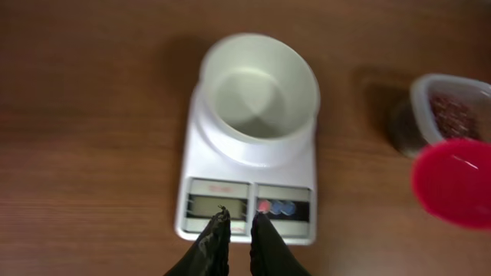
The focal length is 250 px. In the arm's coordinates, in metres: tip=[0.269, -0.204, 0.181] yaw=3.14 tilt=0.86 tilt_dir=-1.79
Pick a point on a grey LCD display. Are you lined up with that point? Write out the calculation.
Grey LCD display: at (205, 204)
Spot straight below the gripper: (201, 232)
Gap right in the picture ≈ 0.000 m
Gap up in the picture ≈ 0.028 m
Picture right, in the arm's axes = (cos(yaw), sin(yaw)) = (cos(3.14), sin(3.14)) = (-1.000, 0.002)
Picture up, in the arm's axes = (-sin(yaw), cos(yaw)) = (-0.002, -1.000)
Move = gap right · picture right + gap up · picture up = 0.000 · (-1.000, 0.002) + 0.028 · (-0.002, -1.000) = (0.000, -0.028) m
Target = tip + move = (0.269, -0.204) + (0.000, -0.028) = (0.269, -0.232) m
Length of the move = √(0.000² + (-0.028)²) = 0.028 m
Lined up (within 0.02 m)? 0.028 ≥ 0.02, so no
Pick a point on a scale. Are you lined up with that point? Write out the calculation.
Scale: at (248, 173)
Spot straight below the gripper: (201, 232)
Gap right in the picture ≈ 0.045 m
Gap up in the picture ≈ 0.062 m
Picture right, in the arm's axes = (cos(yaw), sin(yaw)) = (cos(3.14), sin(3.14)) = (-1.000, 0.002)
Picture up, in the arm's axes = (-sin(yaw), cos(yaw)) = (-0.002, -1.000)
Move = gap right · picture right + gap up · picture up = 0.045 · (-1.000, 0.002) + 0.062 · (-0.002, -1.000) = (-0.045, -0.062) m
Target = tip + move = (0.269, -0.204) + (-0.045, -0.062) = (0.224, -0.266) m
Length of the move = √((-0.045)² + (-0.062)²) = 0.077 m
Lined up (within 0.02 m)? 0.077 ≥ 0.02, so no
